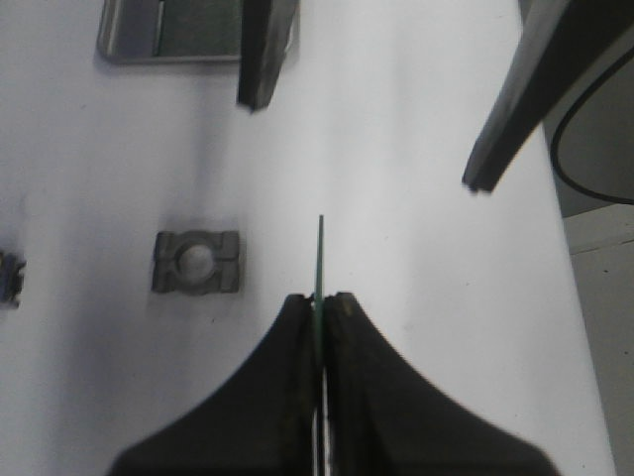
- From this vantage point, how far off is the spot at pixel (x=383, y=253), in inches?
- Somewhere near 12.6 inches.
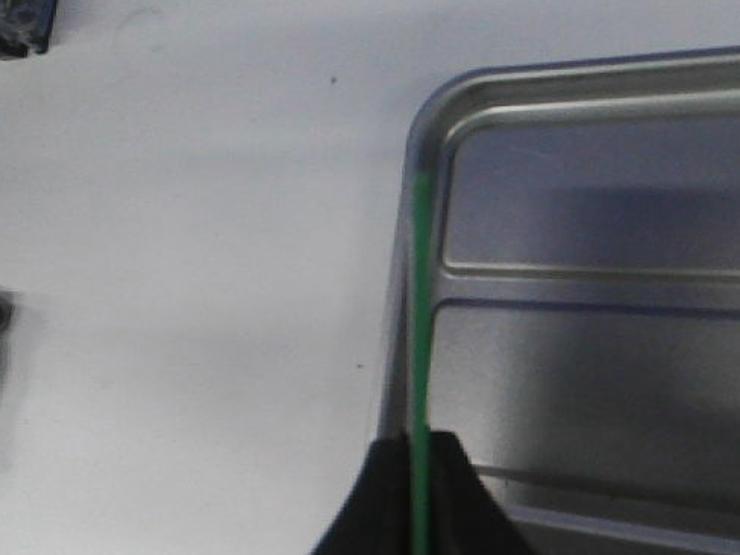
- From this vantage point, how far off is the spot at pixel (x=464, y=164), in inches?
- Somewhere near 7.3 inches.
